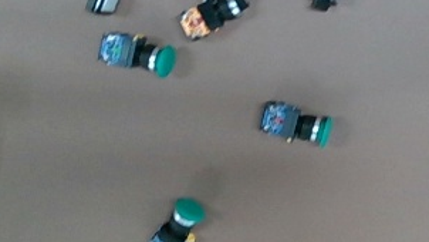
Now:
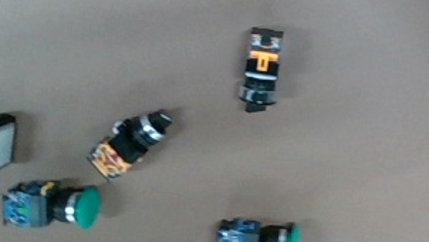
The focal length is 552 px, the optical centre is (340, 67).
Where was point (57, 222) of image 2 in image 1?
[139, 68]
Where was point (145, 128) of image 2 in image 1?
[228, 4]
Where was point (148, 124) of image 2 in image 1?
[231, 0]
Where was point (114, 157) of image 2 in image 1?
[198, 20]
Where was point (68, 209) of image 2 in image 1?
[151, 58]
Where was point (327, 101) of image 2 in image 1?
[378, 16]
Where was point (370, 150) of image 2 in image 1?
[404, 66]
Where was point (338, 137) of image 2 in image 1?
[381, 49]
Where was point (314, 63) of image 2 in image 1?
out of view
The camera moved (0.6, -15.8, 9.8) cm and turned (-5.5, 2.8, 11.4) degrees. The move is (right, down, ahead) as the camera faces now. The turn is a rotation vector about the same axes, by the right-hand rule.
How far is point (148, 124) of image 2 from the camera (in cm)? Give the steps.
In image 1: (231, 0)
Lens distortion: small
With the camera's turn undone = (231, 0) rotated by (5.5, -2.8, -11.4) degrees = (184, -29)
Disparity in y = -29 − 124 = -153 px
Pixels from centre = -29 − 67 = -96 px
Depth = (focal length × move down − pixels from centre × move ahead) ÷ disparity = (552 × (-15.8) − (-96) × 9.8) ÷ (-153) = (-8721.6 − (-940.8)) ÷ (-153) = -7780.8 ÷ (-153) = 50.9 cm
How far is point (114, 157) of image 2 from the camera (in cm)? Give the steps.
In image 1: (198, 20)
Lens distortion: small
With the camera's turn undone = (198, 20) rotated by (5.5, -2.8, -11.4) degrees = (155, -2)
Disparity in y = -2 − 157 = -159 px
Pixels from centre = -2 − 67 = -69 px
Depth = (focal length × move down − pixels from centre × move ahead) ÷ disparity = (552 × (-15.8) − (-69) × 9.8) ÷ (-159) = (-8721.6 − (-676.2)) ÷ (-159) = -8045.4 ÷ (-159) = 50.6 cm
